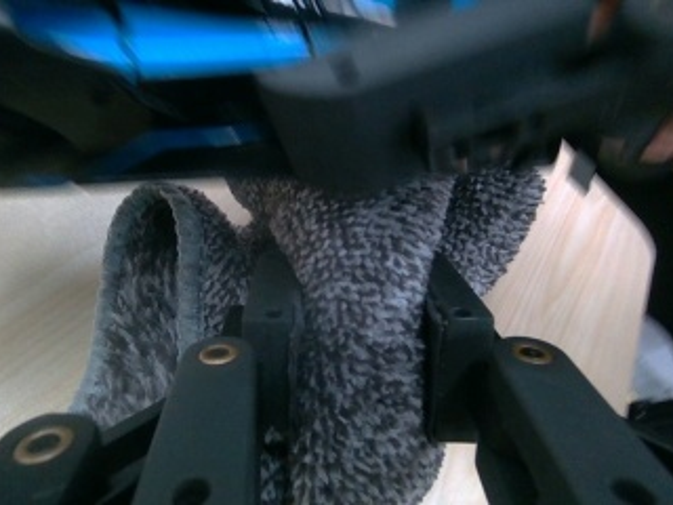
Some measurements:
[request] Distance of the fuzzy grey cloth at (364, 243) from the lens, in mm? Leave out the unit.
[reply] 78
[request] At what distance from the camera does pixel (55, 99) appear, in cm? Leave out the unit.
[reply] 5.8
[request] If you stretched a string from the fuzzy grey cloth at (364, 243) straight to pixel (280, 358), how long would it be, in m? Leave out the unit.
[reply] 0.024
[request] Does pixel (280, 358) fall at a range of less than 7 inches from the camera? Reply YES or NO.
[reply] YES.
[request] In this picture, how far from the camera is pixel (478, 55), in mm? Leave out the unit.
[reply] 56
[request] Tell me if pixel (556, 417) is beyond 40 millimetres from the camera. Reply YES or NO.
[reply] YES.
